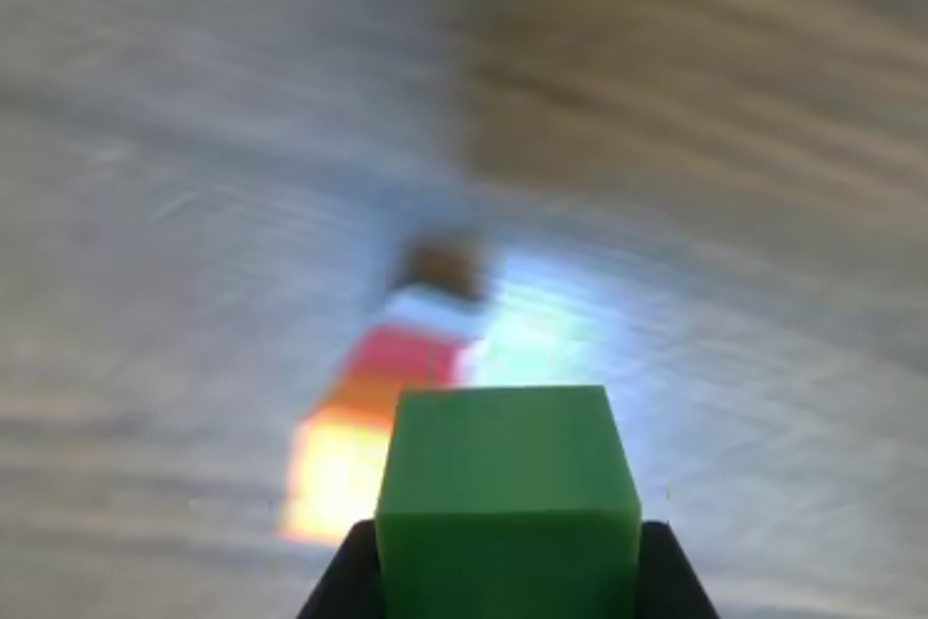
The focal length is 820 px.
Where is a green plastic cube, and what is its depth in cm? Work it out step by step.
Pixel: (511, 500)
Opposite edges: (379, 550), (638, 542)
Span in the image = sqrt((638 - 379)^2 + (550 - 542)^2) = 259 px
Physical span ≈ 2.6 cm
Depth = focal length * physical span / span in the image = 820 * 2.6 / 259 = 8.2 cm
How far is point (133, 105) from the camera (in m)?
0.222
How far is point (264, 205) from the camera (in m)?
0.228
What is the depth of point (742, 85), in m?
0.211
